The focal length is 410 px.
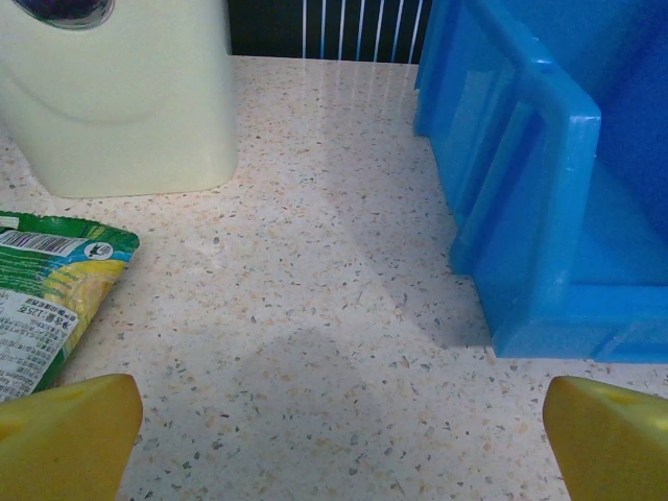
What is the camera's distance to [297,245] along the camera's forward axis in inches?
9.03

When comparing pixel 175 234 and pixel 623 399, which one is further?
pixel 175 234

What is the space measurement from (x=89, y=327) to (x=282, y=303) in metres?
0.089

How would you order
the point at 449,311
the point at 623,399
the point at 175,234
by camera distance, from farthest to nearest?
the point at 175,234 > the point at 449,311 > the point at 623,399

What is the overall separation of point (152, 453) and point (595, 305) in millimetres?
172

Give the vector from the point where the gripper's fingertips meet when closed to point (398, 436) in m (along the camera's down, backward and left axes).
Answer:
(0.041, -0.069, -0.025)

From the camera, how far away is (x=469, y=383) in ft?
0.590

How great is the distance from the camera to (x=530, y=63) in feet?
0.466

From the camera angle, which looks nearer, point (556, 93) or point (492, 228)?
point (556, 93)

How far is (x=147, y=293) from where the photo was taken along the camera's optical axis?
20.1 centimetres

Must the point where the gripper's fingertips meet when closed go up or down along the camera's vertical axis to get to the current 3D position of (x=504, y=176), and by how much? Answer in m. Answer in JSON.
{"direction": "up", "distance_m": 0.063}

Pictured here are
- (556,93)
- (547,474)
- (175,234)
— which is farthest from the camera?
(175,234)

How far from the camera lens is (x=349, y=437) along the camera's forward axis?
6.34 inches

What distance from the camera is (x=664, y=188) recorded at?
0.793 ft

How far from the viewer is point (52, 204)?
23.9 centimetres

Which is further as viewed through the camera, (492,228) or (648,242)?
(648,242)

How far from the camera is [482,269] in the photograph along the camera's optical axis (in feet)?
0.651

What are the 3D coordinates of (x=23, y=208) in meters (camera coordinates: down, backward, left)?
(-0.024, -0.235, 0.182)

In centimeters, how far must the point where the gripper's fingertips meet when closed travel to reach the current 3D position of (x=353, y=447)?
7.9

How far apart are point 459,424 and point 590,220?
168 mm

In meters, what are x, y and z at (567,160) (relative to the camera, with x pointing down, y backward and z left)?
(-0.027, -0.123, -0.071)

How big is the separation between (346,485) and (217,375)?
6.9 centimetres

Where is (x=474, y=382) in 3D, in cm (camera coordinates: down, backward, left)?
(5.9, -18.0, -6.3)

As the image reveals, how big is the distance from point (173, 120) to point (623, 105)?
292 mm

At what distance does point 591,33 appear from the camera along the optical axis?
28.1 cm

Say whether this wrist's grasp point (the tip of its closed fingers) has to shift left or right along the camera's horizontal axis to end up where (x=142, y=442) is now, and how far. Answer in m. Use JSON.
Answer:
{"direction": "left", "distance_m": 0.075}

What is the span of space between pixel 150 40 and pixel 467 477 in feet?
0.752
